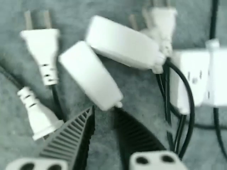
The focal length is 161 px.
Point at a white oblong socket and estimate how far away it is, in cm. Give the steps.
Position in the image: (90, 76)
Endpoints: (69, 48), (115, 105)
Size in the image = sqrt((115 - 69)^2 + (105 - 48)^2) = 73 px
True size ≈ 4.7 cm
Depth = focal length * true size / size in the image = 161 * 4.7 / 73 = 10.4 cm
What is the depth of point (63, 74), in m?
0.110
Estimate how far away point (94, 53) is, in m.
0.097
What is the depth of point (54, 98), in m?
0.108
